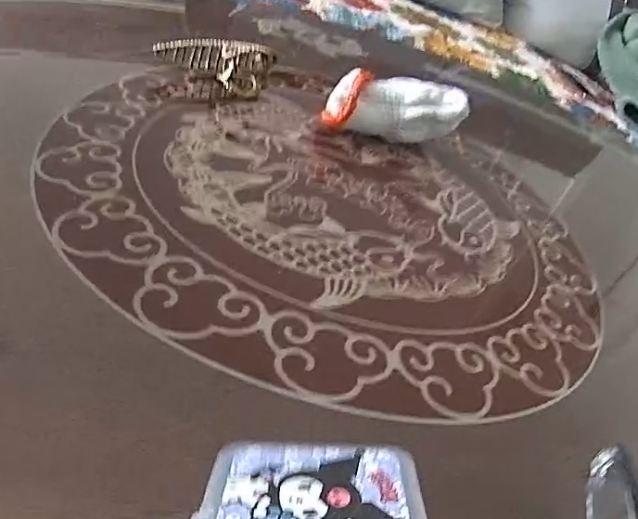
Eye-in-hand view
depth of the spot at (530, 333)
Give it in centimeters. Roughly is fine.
Approximately 31cm
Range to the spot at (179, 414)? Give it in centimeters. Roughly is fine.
Approximately 20cm
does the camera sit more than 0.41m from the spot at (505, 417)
Nope
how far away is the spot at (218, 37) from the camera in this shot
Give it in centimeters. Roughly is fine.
Approximately 49cm
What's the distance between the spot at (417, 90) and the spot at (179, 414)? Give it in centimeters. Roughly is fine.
Approximately 29cm
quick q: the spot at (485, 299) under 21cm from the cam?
Nope
